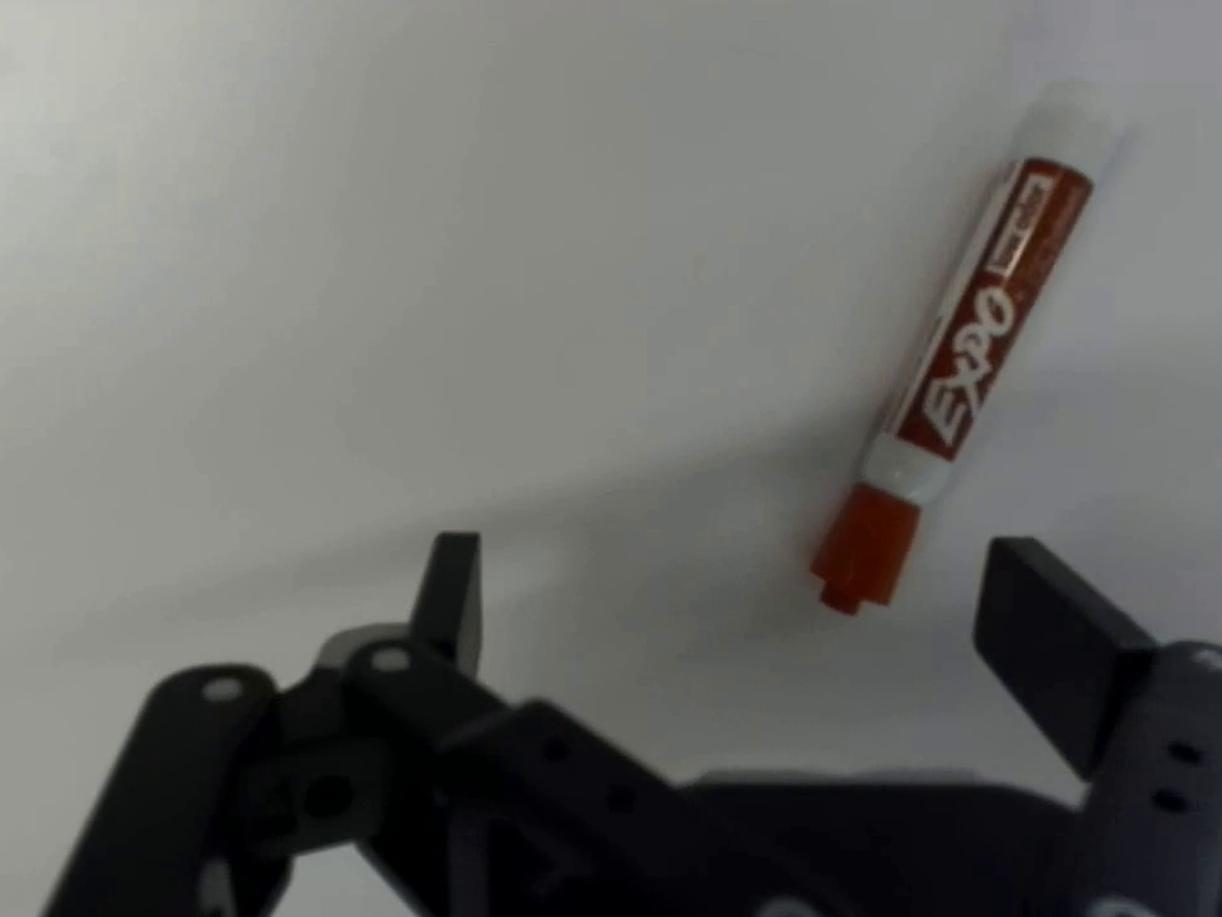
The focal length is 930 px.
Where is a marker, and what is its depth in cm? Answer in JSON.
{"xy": [1068, 135], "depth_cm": 20.6}
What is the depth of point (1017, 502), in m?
0.221
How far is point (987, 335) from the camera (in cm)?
20.1
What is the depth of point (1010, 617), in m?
0.149
